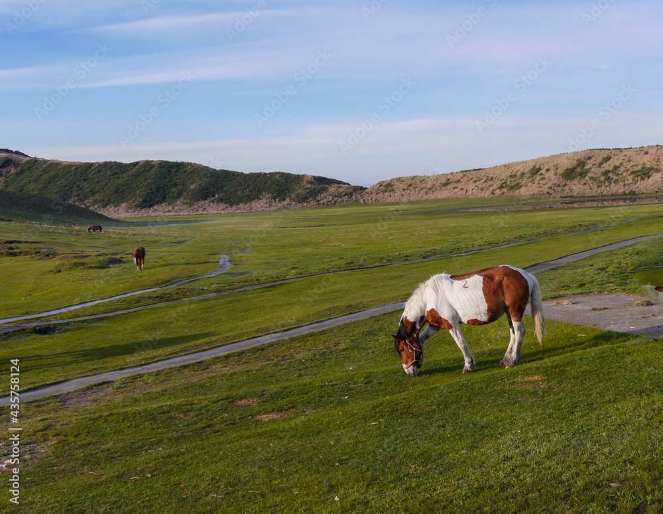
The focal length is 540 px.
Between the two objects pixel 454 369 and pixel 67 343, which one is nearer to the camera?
pixel 454 369

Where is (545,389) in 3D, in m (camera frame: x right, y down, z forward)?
(5.94, 3.67, 14.82)

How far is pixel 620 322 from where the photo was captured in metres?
21.9

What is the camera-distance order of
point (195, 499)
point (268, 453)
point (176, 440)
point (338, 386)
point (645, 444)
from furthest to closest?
1. point (338, 386)
2. point (176, 440)
3. point (268, 453)
4. point (195, 499)
5. point (645, 444)

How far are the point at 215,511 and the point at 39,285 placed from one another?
59.7 m

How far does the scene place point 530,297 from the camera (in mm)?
18234

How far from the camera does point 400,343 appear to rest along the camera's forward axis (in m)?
19.8

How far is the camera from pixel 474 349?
898 inches

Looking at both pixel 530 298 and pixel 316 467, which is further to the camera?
pixel 530 298

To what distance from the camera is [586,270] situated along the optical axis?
139 ft

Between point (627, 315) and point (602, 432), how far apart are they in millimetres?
14383

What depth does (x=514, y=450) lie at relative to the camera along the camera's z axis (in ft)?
35.9

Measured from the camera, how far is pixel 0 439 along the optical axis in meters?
19.4

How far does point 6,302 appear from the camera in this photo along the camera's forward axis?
53.3 metres

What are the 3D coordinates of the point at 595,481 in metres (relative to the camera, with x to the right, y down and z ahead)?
(4.41, 3.76, 8.96)

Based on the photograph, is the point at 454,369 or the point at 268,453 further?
the point at 454,369

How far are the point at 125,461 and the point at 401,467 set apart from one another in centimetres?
884

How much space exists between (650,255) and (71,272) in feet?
211

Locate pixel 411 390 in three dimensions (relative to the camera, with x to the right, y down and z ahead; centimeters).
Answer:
(266, 447, 1784)

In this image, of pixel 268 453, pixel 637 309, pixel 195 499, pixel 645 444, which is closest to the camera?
pixel 645 444

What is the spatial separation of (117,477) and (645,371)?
1447cm

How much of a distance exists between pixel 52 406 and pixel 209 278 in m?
39.3

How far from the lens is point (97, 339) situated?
38.5 metres
